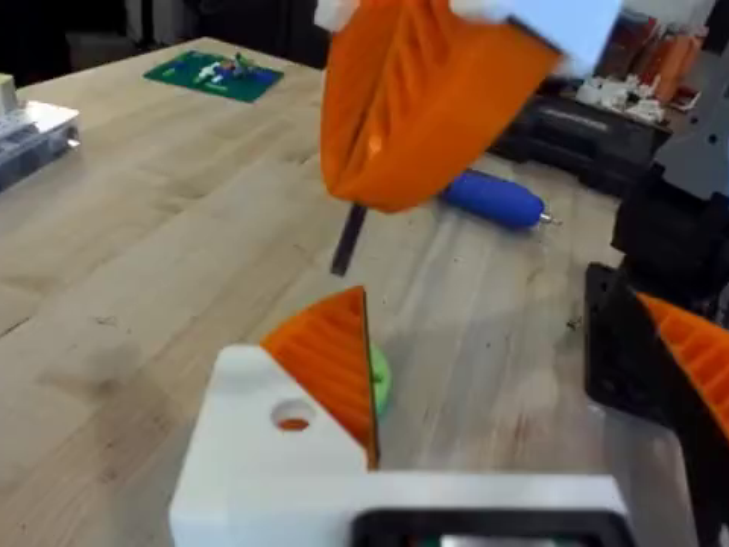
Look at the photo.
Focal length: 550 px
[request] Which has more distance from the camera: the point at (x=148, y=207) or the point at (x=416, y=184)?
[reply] the point at (x=148, y=207)
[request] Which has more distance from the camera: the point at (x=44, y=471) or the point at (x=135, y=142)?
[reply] the point at (x=135, y=142)
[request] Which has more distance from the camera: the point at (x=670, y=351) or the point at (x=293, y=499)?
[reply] the point at (x=670, y=351)
